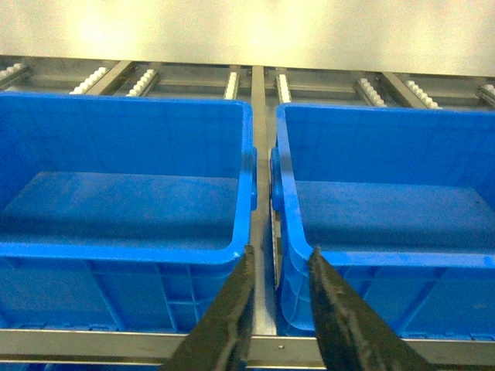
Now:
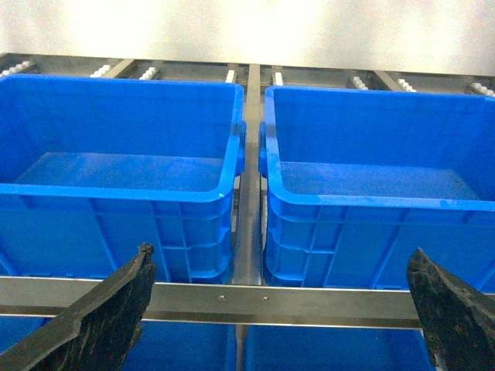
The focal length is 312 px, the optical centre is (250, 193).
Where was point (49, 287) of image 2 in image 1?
[44, 338]
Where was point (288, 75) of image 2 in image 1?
[293, 76]
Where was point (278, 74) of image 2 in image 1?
[282, 76]
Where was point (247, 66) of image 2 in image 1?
[250, 67]
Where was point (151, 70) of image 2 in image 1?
[149, 73]
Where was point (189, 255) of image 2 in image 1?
[199, 309]
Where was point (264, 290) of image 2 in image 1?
[280, 340]
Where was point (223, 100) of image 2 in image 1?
[230, 118]
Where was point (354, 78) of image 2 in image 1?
[362, 80]
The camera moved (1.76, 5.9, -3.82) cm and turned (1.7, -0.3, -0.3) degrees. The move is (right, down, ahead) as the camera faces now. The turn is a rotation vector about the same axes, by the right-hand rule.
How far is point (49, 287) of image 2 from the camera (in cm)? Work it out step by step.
In image 1: (44, 338)
Lens distortion: small
With the camera's turn undone = (44, 338) rotated by (-1.7, 0.3, 0.3) degrees = (43, 348)
Shift in y = 348 − 287 = 61 px
Pixels from centre = 348 − 193 = 155 px
Depth = (focal length × move down − pixels from centre × move ahead) / shift = (312 × 5.9 − 155 × (-3.82)) / 61 = (1840.8 − (-592.1)) / 61 = 2432.9 / 61 = 39.9 cm
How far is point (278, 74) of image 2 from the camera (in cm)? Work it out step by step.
In image 1: (282, 76)
Lens distortion: small
With the camera's turn undone = (282, 76) rotated by (-1.7, 0.3, 0.3) degrees = (284, 87)
Shift in y = 87 − 74 = 13 px
Pixels from centre = 87 − 193 = -106 px
Depth = (focal length × move down − pixels from centre × move ahead) / shift = (312 × 5.9 − (-106) × (-3.82)) / 13 = (1840.8 − 404.92) / 13 = 1435.88 / 13 = 110.5 cm
